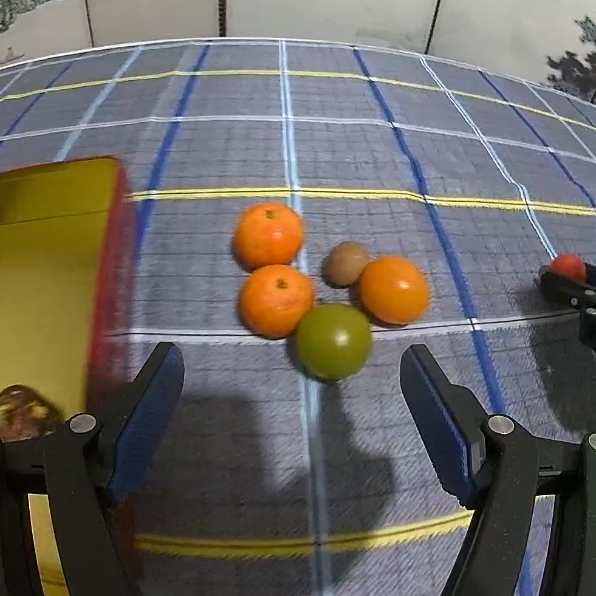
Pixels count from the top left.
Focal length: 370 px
Flicking between left and right images of a stereo camera here, which would appear to jump less: the brown fruit at pixel (19, 412) or the brown kiwi?
=> the brown kiwi
Suppose a robot labels objects in order along a horizontal pass, and the brown kiwi gets an earlier label than the brown fruit at pixel (19, 412). Did it start at the right or left?
=> right
If the brown fruit at pixel (19, 412) is dragged toward the brown kiwi, which side of the brown fruit at pixel (19, 412) leads, left or right?
=> right
Would a student be correct in claiming the camera is closer to the brown kiwi than to the brown fruit at pixel (19, 412)?
=> no
If y counts upward from the bottom of the image, does max(y of the brown fruit at pixel (19, 412), y of the brown kiwi) equal the y of the brown fruit at pixel (19, 412)?
=> no
If a gradient fades the image to black at its bottom edge, which of the brown fruit at pixel (19, 412) or the brown kiwi would be dimmed more?
=> the brown fruit
